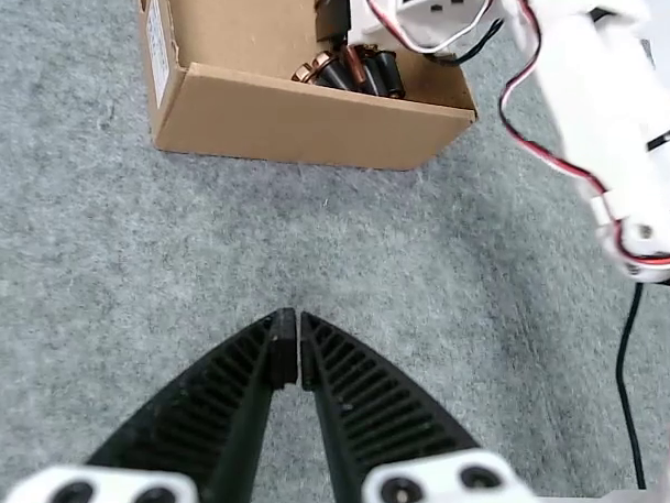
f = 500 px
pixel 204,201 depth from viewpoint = 10.8 inches
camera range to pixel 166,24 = 9.0 inches
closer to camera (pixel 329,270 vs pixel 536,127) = Pixel 329,270
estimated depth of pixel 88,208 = 9.6 inches
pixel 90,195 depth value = 9.7 inches
